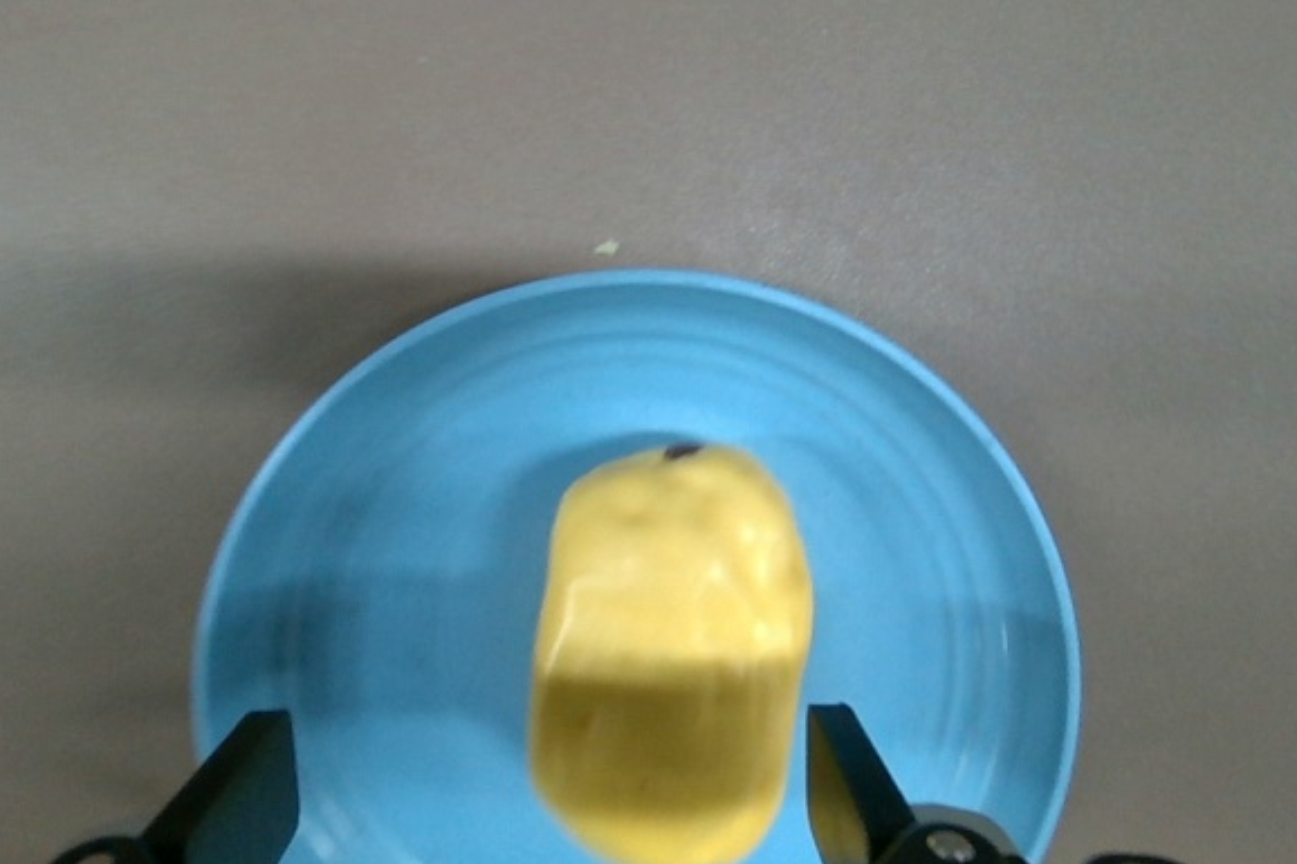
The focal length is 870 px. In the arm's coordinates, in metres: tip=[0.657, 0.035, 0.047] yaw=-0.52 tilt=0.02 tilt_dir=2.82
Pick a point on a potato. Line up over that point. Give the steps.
Potato: at (672, 656)
Going straight down, the gripper lands at: (554, 706)
Gap right in the image ≈ 0.023 m
Gap up in the image ≈ 0.012 m
Image right, in the arm's axes = (cos(yaw), sin(yaw)) = (cos(-0.52), sin(-0.52)) = (0.868, -0.497)
Image up, in the arm's axes = (-sin(yaw), cos(yaw)) = (0.497, 0.868)
Move = gap right · image right + gap up · image up = 0.023 · (0.868, -0.497) + 0.012 · (0.497, 0.868) = (0.026, -0.001) m
New position = tip + move = (0.657, 0.035) + (0.026, -0.001) = (0.683, 0.034) m
Length of the move = √(0.026² + (-0.001)²) = 0.026 m
Lined up already (within 0.02 m)? 0.026 ≥ 0.02, so no
